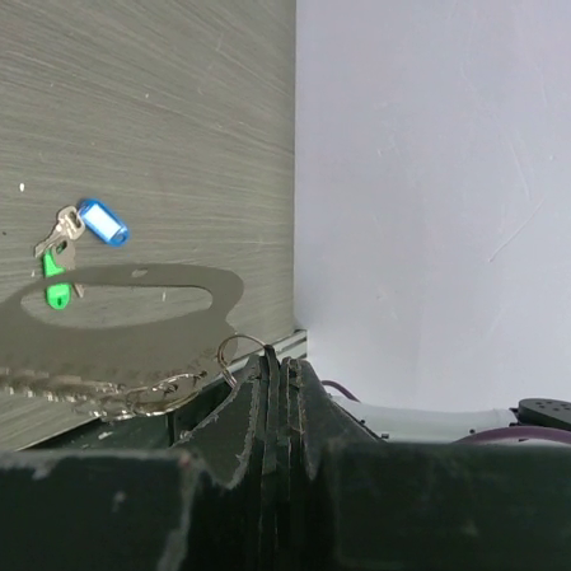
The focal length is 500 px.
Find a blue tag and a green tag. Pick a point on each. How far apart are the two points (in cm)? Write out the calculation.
Blue tag: pixel (96, 215), depth ≈ 40.3 cm
Green tag: pixel (59, 293), depth ≈ 38.0 cm
Difference across the image ≈ 6.6 cm
Depth difference = 40.3 − 38.0 = 2.3 cm
Straight-line distance = √(difference across the image² + depth difference²) = √(6.6² + 2.3²) = 7.0 cm
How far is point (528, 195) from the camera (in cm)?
71.6
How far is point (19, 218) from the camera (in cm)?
34.8
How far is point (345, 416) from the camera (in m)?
0.097
